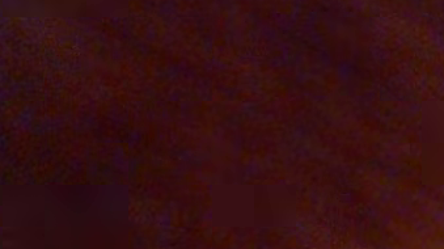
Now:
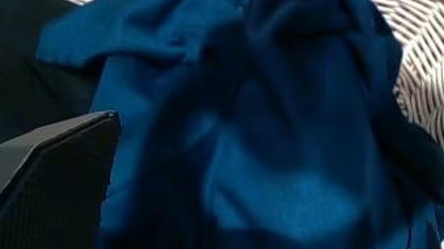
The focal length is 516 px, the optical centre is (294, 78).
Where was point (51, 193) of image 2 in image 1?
on the gripper
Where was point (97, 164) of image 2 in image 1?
on the gripper
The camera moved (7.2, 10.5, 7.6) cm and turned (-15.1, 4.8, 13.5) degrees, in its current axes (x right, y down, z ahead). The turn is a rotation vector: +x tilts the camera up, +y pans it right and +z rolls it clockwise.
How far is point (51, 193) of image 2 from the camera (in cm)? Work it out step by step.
Same point in image 1: it moves with the camera, so can't triangulate
Depth by eye ≈ 7.7 cm
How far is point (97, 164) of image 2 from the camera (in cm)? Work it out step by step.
Same point in image 1: it moves with the camera, so can't triangulate
Depth by eye ≈ 9.3 cm
